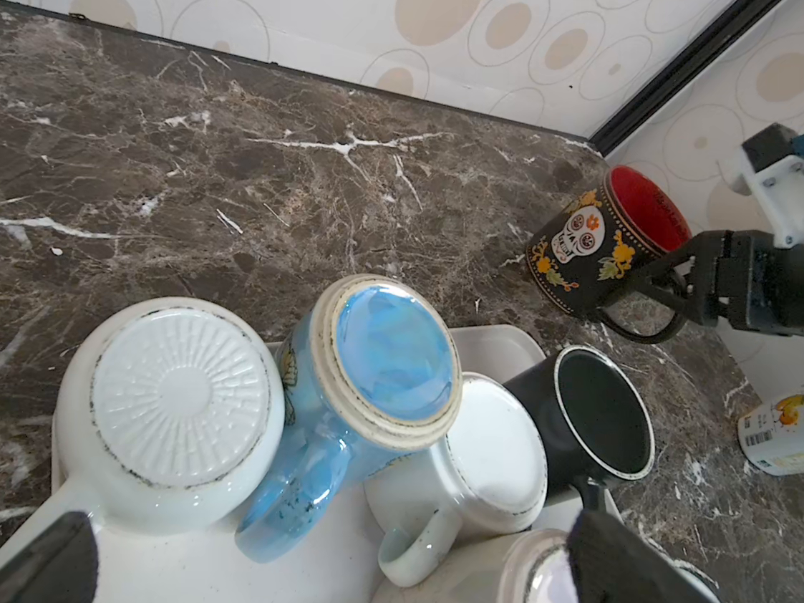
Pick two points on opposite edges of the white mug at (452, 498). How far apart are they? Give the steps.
Physical size ≈ 11.6 cm
Edge pixels: (385, 574), (527, 415)
Size in the image = √((527 − 385)² + (574 − 415)²) = 213 px
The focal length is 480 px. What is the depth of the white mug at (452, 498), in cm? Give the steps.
Distance from the camera = focal length × physical size ÷ size in the image = 480 × 11.6 ÷ 213 = 26.1 cm
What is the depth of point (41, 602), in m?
0.076
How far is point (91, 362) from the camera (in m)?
0.191
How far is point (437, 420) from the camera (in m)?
0.217
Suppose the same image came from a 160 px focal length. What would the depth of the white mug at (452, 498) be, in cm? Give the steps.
Distance from the camera = focal length × physical size ÷ size in the image = 160 × 11.6 ÷ 213 = 8.7 cm
